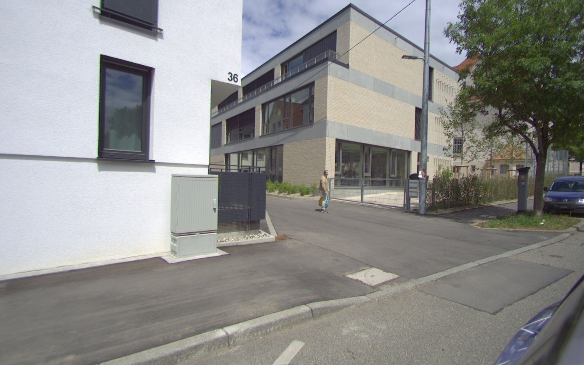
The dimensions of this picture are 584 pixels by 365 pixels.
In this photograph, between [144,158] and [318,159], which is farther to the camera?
[318,159]

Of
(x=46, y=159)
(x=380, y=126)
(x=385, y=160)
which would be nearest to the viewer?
(x=46, y=159)

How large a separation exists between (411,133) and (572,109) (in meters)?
14.4

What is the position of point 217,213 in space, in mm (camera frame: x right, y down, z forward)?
(-1425, 661, 6043)

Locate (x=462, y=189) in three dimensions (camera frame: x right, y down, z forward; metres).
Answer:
(7.87, 0.47, 13.63)

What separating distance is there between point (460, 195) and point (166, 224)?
1298 centimetres

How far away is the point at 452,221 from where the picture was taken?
10.1 m

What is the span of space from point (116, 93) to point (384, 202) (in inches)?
517

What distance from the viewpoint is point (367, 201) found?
50.2 feet

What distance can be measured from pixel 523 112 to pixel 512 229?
434 cm

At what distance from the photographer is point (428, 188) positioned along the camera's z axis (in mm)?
12054

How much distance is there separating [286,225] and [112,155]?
505 centimetres

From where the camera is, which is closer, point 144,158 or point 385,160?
point 144,158

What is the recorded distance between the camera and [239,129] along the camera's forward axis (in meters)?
29.7

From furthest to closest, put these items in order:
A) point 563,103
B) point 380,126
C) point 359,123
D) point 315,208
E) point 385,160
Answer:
point 385,160 > point 380,126 > point 359,123 > point 315,208 > point 563,103

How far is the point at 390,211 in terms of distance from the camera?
1231 cm

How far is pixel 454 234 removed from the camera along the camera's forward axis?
8.04 m

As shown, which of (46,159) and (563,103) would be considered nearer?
(46,159)

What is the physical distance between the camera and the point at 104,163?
4.79 meters

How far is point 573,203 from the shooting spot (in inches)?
519

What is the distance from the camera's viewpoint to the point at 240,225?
21.5 ft

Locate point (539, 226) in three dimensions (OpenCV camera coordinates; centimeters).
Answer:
(777, 140, 932)

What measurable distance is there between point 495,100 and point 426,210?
442 cm
